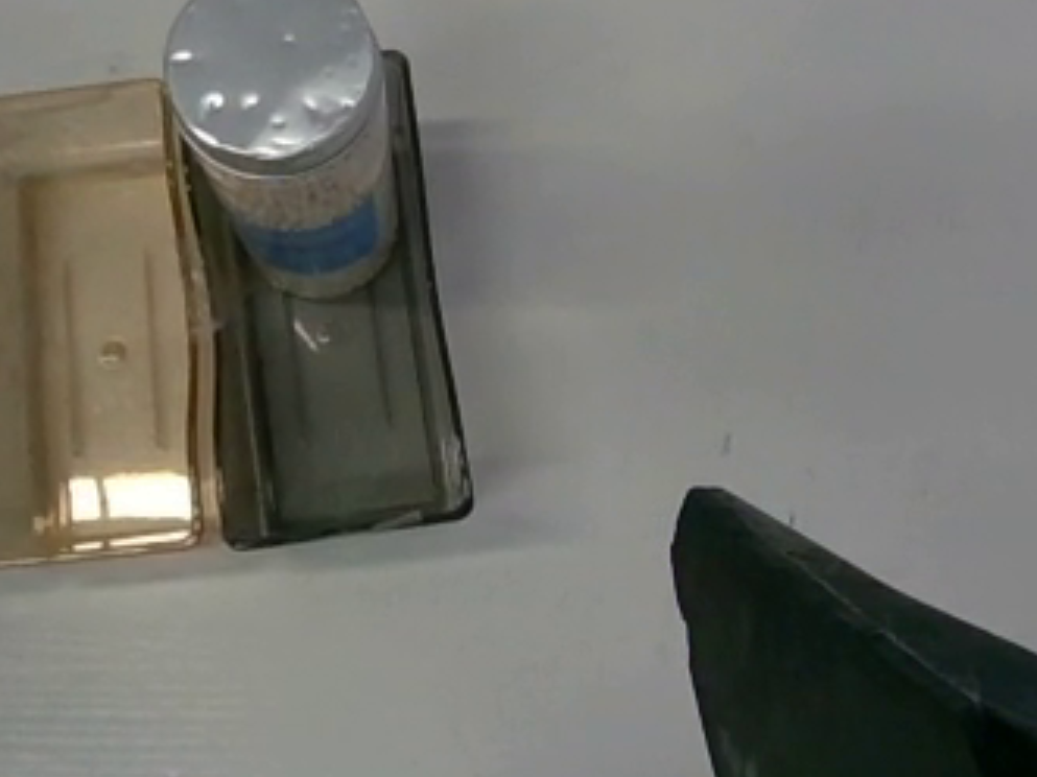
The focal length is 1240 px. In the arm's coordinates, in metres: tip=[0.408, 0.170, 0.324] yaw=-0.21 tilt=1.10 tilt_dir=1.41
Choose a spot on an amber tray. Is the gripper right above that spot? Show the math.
Amber tray: pixel (70, 324)
Where the gripper would land: (427, 601)
Offset right in the picture ≈ -0.135 m
Offset up in the picture ≈ 0.103 m
Picture right, in the arm's axes = (cos(yaw), sin(yaw)) = (cos(-0.21), sin(-0.21)) = (0.978, -0.208)
Picture up, in the arm's axes = (-sin(yaw), cos(yaw)) = (0.208, 0.978)
Move = offset right * picture right + offset up * picture up = -0.135 * (0.978, -0.208) + 0.103 * (0.208, 0.978) = (-0.111, 0.129) m
Target = tip + move = (0.408, 0.170) + (-0.111, 0.129) = (0.297, 0.299) m
Length of the move = sqrt((-0.111)^2 + 0.129^2) = 0.170 m
Lined up (within 0.02 m)? 0.170 >= 0.02, so no
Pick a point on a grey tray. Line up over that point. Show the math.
Grey tray: pixel (352, 415)
Where the gripper would land: (427, 601)
Offset right in the picture ≈ -0.028 m
Offset up in the picture ≈ 0.068 m
Picture right, in the arm's axes = (cos(yaw), sin(yaw)) = (cos(-0.21), sin(-0.21)) = (0.978, -0.208)
Picture up, in the arm's axes = (-sin(yaw), cos(yaw)) = (0.208, 0.978)
Move = offset right * picture right + offset up * picture up = -0.028 * (0.978, -0.208) + 0.068 * (0.208, 0.978) = (-0.013, 0.072) m
Target = tip + move = (0.408, 0.170) + (-0.013, 0.072) = (0.395, 0.242) m
Length of the move = sqrt((-0.013)^2 + 0.072^2) = 0.073 m
Already lined up (within 0.02 m)? 0.073 >= 0.02, so no
